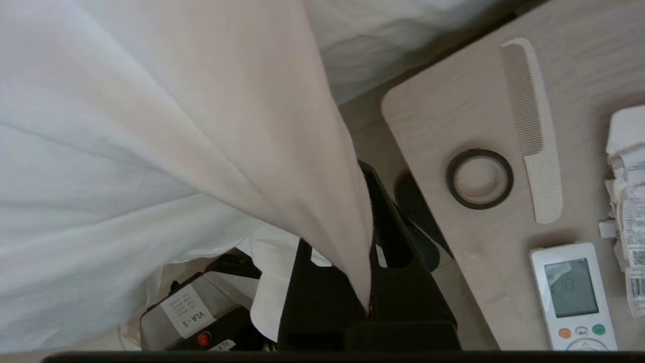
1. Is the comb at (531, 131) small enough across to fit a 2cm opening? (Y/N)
N.
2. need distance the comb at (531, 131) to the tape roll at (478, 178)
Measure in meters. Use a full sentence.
The distance of the comb at (531, 131) from the tape roll at (478, 178) is about 0.066m.
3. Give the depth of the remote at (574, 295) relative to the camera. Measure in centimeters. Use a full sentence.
Seen from the camera, the remote at (574, 295) lies at a depth of 33.2cm.
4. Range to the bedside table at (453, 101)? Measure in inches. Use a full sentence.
Seen from the camera, the bedside table at (453, 101) lies at a depth of 12.5in.
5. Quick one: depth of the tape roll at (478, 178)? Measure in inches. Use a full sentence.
Seen from the camera, the tape roll at (478, 178) lies at a depth of 12.8in.
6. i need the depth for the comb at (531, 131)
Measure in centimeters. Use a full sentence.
Looking through the camera, the comb at (531, 131) is about 31.2cm away.
